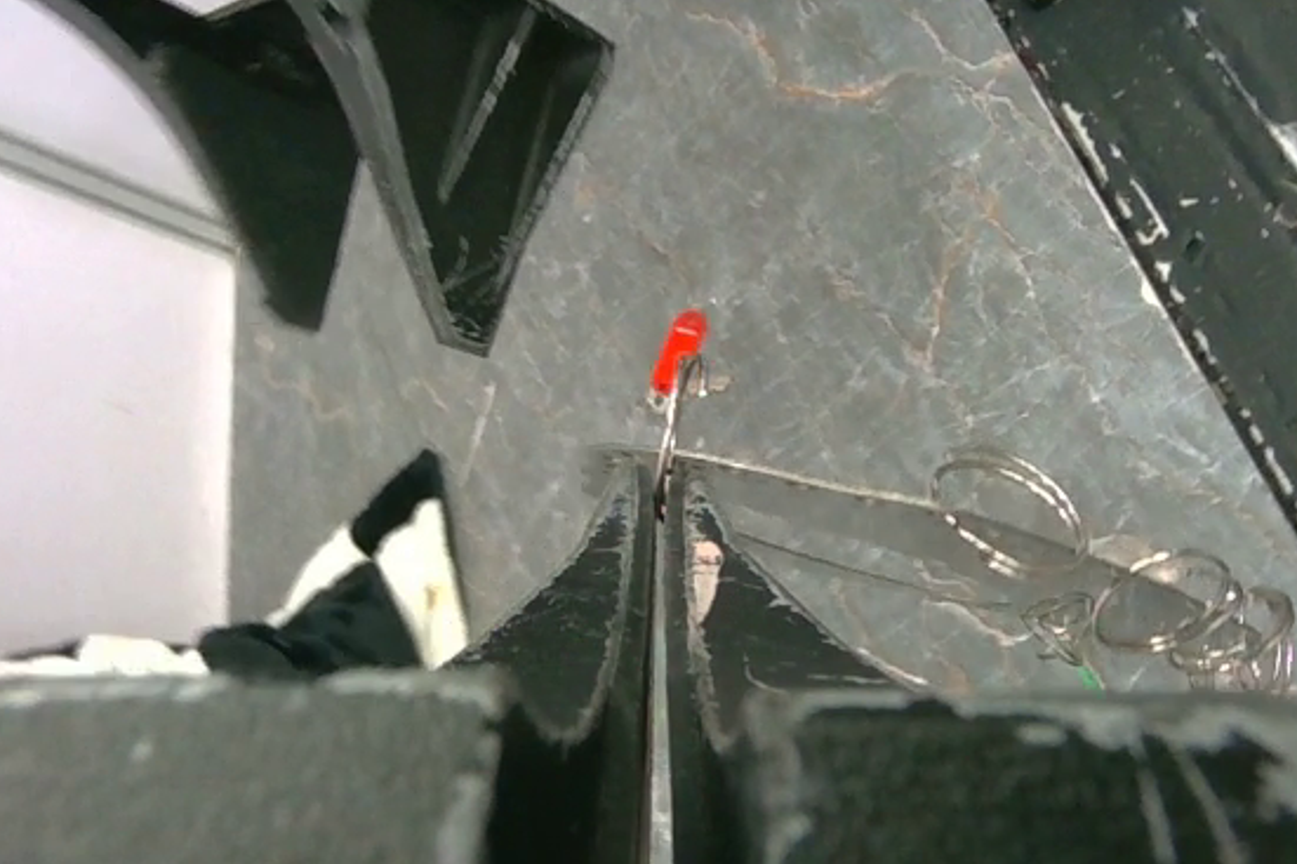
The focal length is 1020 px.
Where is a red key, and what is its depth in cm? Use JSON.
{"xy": [690, 326], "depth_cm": 55.6}
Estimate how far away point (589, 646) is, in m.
0.09
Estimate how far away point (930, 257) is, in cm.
46.8
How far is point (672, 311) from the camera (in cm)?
56.9
